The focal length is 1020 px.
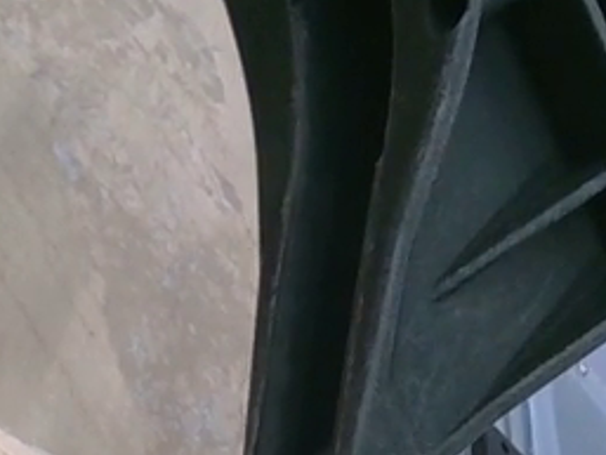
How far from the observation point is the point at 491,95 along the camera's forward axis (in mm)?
178

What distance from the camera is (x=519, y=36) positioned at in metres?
0.180

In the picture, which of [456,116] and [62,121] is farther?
[62,121]

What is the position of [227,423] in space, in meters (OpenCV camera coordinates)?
(-0.025, 0.065, 0.329)

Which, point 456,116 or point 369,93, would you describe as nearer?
point 456,116

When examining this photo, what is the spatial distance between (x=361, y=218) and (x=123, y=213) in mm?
178

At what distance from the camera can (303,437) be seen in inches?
6.87

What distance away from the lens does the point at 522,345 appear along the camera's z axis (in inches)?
6.95

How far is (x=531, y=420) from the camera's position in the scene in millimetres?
542

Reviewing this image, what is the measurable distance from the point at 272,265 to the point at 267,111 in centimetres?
3.3

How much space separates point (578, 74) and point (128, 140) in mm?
236

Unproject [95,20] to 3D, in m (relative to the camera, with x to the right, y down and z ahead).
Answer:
(-0.085, -0.083, 0.422)

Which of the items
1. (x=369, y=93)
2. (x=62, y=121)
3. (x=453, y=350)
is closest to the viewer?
(x=453, y=350)

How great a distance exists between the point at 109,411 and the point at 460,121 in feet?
0.507

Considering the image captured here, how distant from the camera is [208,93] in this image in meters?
0.470

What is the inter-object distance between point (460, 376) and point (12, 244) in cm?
17.1

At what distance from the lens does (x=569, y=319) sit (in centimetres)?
18.2

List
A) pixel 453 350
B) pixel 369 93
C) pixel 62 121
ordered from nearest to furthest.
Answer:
pixel 453 350 → pixel 369 93 → pixel 62 121

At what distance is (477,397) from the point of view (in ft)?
0.551

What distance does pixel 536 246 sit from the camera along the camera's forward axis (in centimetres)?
18.1

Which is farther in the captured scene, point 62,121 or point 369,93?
point 62,121

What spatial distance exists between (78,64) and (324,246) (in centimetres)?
23.1

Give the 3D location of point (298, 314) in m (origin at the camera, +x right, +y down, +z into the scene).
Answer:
(-0.001, 0.016, 0.180)
